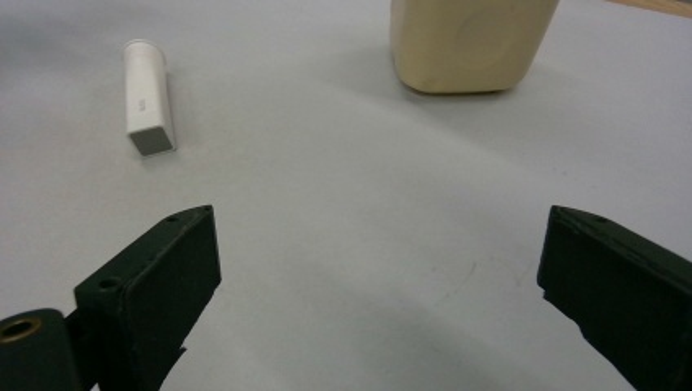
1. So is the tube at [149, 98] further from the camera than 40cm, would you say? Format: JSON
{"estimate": false}
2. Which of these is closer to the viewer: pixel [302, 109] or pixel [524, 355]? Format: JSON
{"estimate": "pixel [524, 355]"}
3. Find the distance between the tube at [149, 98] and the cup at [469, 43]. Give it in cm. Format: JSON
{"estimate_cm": 18.2}
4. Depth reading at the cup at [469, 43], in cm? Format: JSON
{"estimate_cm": 19.6}
